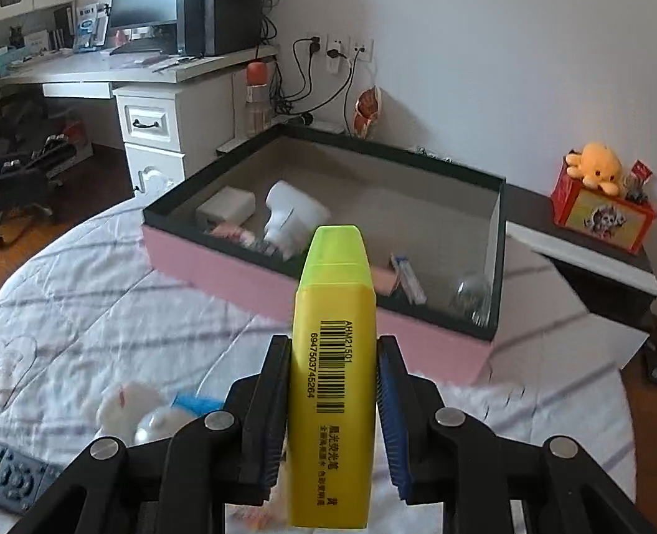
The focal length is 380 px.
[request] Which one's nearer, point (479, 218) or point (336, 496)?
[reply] Point (336, 496).
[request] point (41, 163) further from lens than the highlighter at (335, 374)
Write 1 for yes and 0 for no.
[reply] 1
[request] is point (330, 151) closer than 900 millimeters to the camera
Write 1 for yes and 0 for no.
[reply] 1
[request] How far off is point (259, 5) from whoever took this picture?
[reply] 1102 millimeters.
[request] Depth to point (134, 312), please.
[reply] 271 millimeters.
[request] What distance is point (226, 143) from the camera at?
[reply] 1202 millimeters.
